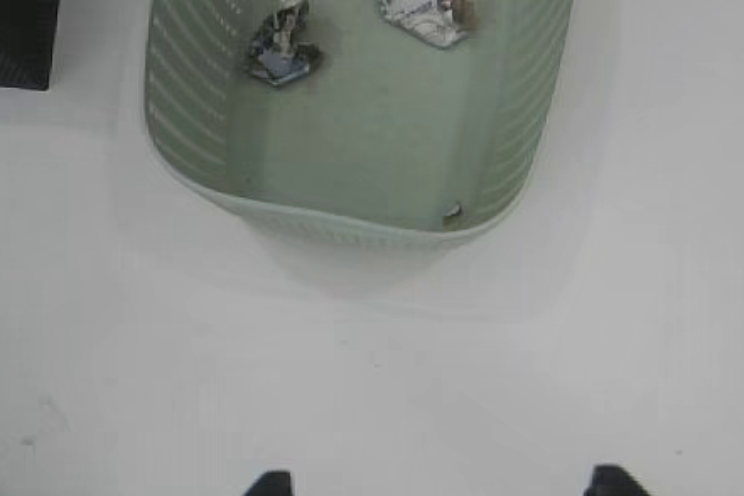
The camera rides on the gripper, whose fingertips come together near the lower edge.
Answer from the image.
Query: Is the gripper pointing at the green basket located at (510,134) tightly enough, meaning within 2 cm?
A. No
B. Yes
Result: A.
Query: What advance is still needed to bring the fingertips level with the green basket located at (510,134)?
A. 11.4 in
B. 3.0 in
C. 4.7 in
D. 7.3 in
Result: A.
